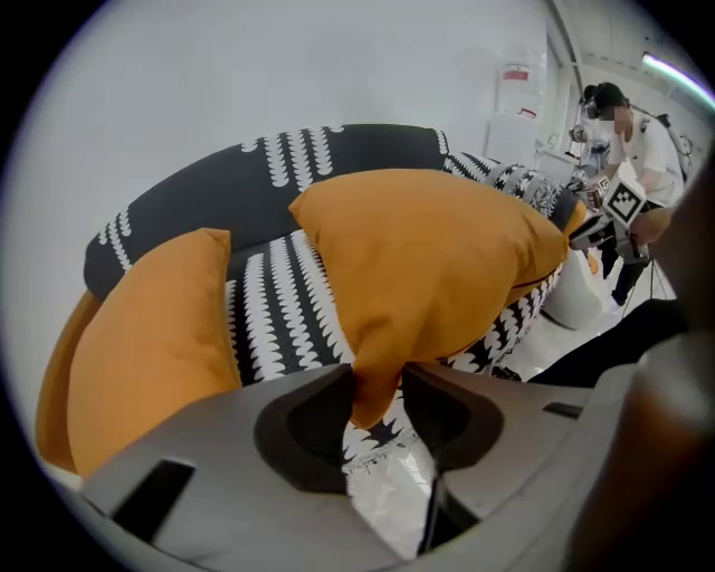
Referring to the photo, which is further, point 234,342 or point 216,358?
point 234,342

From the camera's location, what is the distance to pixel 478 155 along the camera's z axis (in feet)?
1.620

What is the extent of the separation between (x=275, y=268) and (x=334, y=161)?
35.3 centimetres

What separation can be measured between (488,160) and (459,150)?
0.319 meters

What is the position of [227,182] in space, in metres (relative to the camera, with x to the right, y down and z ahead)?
(-0.361, -0.257, 0.325)

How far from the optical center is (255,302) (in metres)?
0.260

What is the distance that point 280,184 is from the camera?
0.392m

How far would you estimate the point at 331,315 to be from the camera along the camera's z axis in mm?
230

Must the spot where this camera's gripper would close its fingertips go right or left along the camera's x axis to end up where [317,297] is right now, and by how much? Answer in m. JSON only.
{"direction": "left", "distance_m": 0.084}

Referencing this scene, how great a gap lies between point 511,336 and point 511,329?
0.042 ft

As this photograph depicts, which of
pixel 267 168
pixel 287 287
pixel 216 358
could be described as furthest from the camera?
pixel 267 168

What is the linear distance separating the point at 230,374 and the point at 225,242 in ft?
0.785

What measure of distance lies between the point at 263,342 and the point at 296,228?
0.363m

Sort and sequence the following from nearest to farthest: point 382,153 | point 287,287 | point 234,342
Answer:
point 234,342
point 287,287
point 382,153

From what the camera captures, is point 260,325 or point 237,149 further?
point 237,149

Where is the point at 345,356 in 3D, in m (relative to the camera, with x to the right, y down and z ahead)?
(-0.024, 0.090, 0.187)

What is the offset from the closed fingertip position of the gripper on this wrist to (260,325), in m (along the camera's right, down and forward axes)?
(-0.166, 0.014, 0.114)

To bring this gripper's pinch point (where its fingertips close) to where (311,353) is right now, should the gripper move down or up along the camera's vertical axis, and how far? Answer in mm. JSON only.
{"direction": "down", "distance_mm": 39}

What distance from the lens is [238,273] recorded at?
333 millimetres

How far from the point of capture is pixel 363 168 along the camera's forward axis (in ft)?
1.547

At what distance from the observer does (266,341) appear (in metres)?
0.206

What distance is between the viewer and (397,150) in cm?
49.0

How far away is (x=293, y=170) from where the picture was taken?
390 mm

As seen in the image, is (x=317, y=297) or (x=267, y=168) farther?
(x=267, y=168)

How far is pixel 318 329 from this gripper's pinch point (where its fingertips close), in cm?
13.1

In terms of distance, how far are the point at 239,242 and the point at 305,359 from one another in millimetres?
411

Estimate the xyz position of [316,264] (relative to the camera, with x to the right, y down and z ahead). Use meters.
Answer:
(-0.097, -0.033, 0.323)
